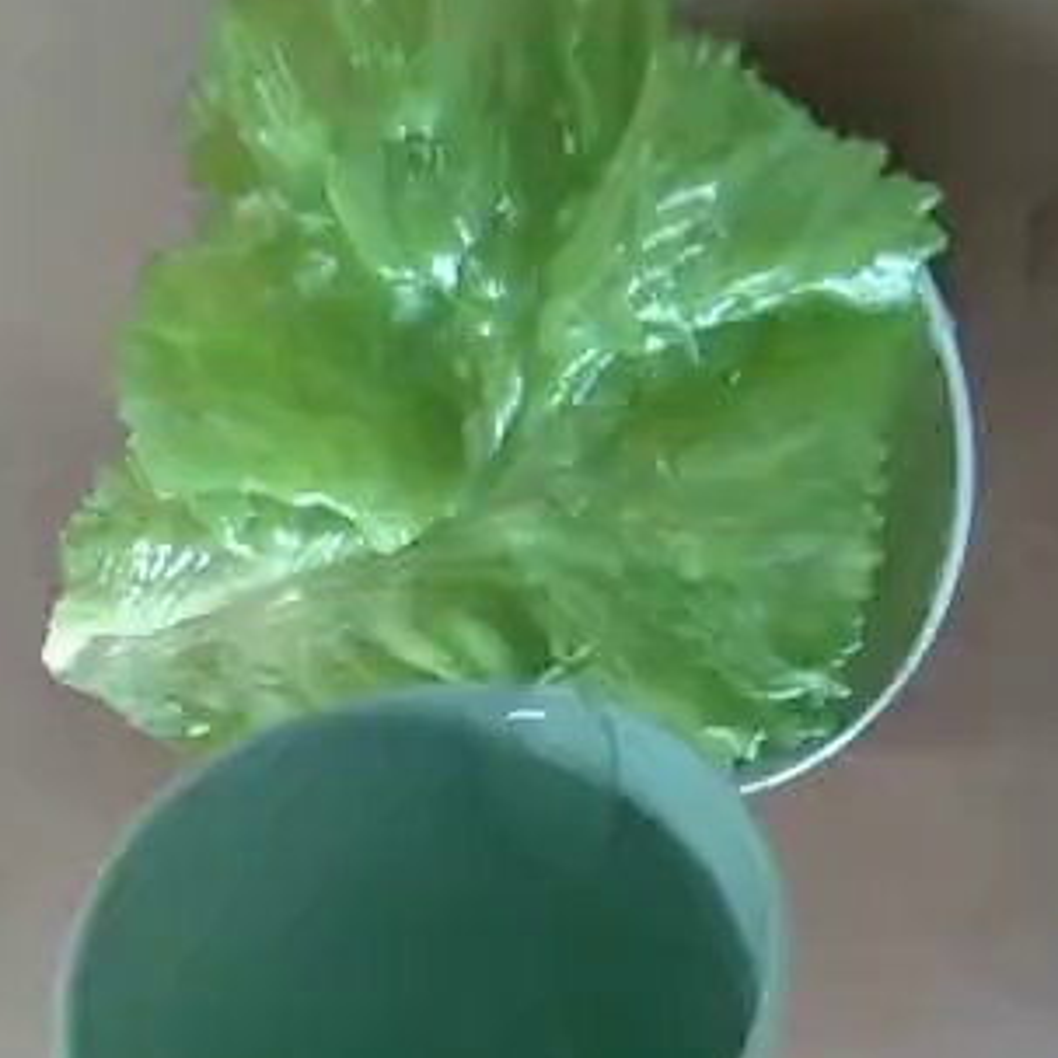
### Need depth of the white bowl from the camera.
18.6 centimetres

